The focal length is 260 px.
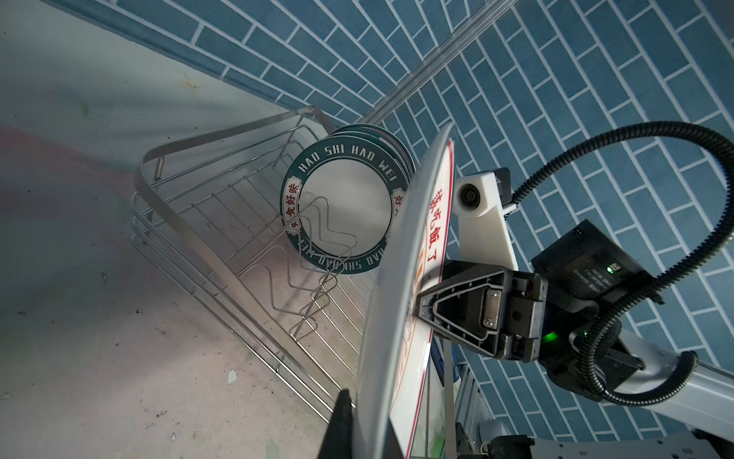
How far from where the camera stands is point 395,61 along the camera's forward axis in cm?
61.6

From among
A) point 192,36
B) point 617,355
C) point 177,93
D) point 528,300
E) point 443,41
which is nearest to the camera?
point 528,300

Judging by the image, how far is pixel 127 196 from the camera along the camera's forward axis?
25.0 centimetres

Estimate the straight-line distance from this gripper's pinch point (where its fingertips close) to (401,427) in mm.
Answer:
80

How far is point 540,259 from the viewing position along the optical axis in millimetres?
242

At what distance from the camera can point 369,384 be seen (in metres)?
0.068

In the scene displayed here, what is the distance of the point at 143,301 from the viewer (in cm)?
22.7

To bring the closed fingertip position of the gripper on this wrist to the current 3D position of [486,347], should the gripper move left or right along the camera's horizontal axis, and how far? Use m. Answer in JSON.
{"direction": "right", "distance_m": 0.093}

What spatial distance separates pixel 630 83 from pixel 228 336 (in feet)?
2.691

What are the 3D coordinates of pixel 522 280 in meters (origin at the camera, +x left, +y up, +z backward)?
(-0.123, -0.021, -0.191)

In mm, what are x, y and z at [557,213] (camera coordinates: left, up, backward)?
(-470, 82, -602)

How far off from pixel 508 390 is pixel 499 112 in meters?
0.692

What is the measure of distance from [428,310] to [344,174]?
21.7 centimetres

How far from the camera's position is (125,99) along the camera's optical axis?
0.287 metres

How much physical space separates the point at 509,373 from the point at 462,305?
0.682m

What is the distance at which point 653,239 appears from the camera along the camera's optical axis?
0.532m

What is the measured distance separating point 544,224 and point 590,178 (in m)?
0.121

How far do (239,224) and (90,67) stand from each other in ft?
0.676

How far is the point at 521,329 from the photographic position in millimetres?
181

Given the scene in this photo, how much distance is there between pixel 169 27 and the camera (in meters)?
0.356

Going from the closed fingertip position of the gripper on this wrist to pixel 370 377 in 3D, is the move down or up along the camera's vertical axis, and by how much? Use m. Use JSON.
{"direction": "up", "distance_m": 0.020}

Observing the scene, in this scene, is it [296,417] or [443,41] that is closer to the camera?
[296,417]

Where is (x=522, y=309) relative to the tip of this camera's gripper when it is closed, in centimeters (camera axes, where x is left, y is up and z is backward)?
(-11.8, 1.2, -8.8)

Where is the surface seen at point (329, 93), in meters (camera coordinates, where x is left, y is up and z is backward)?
(0.067, 0.349, -0.613)

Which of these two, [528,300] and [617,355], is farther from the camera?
[617,355]

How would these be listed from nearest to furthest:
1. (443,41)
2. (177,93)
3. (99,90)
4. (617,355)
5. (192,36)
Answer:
1. (617,355)
2. (99,90)
3. (177,93)
4. (192,36)
5. (443,41)

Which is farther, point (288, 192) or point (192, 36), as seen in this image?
point (192, 36)
